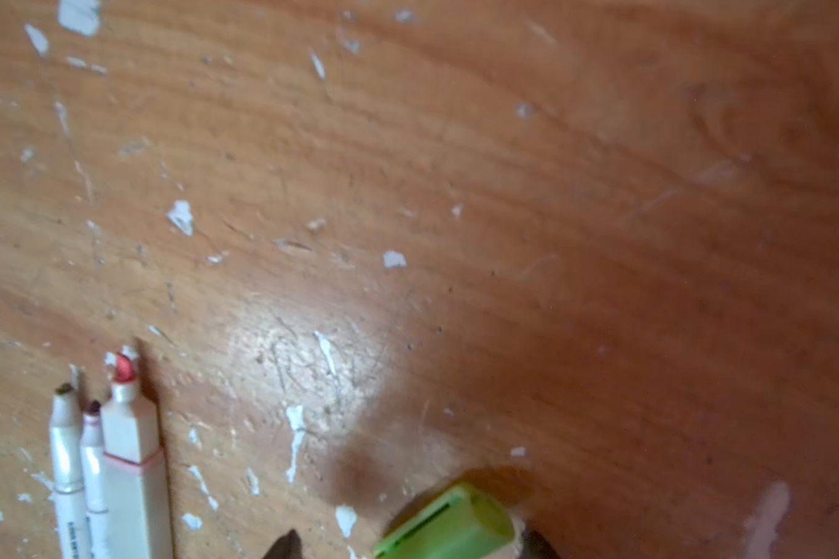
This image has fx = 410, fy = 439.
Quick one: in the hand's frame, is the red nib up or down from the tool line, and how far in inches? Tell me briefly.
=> Around 1.2 in up, I think.
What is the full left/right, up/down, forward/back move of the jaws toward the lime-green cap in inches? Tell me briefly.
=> Estimate: 0.3 in right, 0.1 in up and 0.0 in back.
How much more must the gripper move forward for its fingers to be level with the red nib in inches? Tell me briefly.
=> The red nib: 1.1 in.
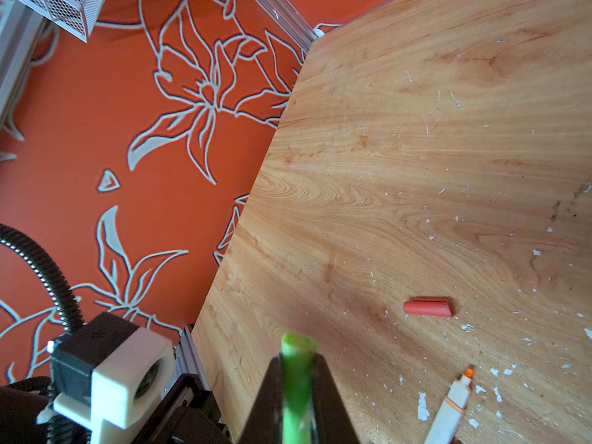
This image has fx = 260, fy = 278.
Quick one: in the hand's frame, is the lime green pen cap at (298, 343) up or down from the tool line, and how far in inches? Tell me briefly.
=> Around 0.3 in up, I think.
